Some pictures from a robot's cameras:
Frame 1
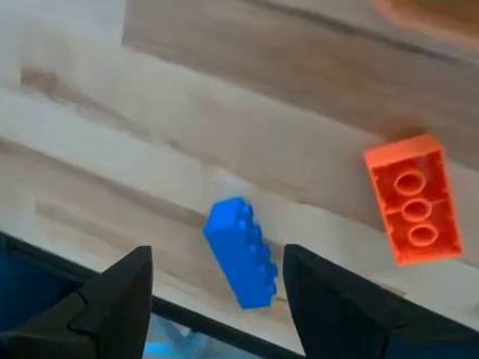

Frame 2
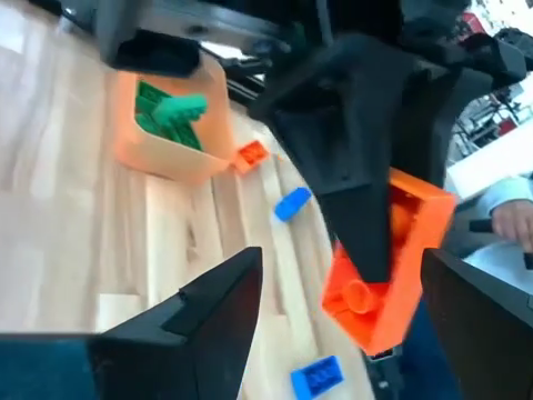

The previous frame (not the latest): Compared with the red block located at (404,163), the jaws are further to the left in the image.
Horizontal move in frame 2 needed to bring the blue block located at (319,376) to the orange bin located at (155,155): left.
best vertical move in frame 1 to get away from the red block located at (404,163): down
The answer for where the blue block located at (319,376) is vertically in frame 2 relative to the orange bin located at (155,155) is down.
